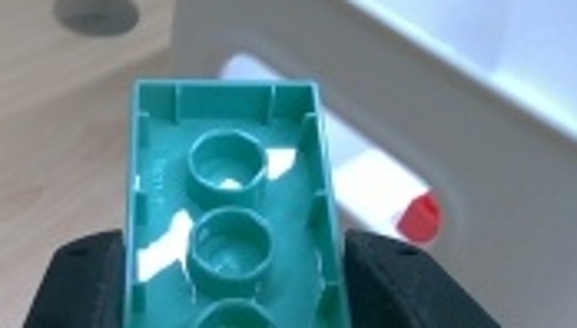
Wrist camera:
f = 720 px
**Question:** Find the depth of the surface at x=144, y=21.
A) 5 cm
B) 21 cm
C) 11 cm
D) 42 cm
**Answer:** D) 42 cm

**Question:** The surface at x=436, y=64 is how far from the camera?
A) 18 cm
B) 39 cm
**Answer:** A) 18 cm

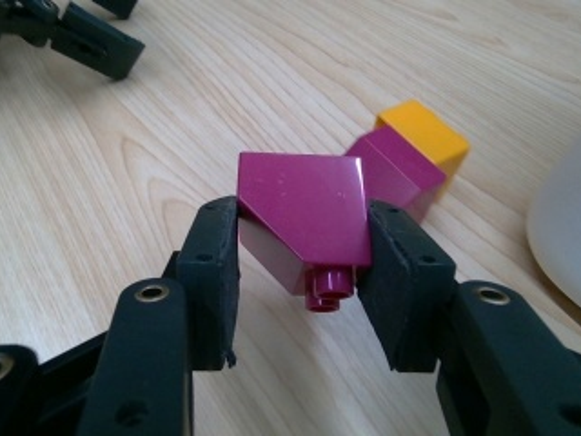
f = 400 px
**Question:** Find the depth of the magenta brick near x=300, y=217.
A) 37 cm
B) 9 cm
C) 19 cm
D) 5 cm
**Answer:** B) 9 cm

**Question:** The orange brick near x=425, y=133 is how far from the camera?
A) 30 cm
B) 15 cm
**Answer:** B) 15 cm

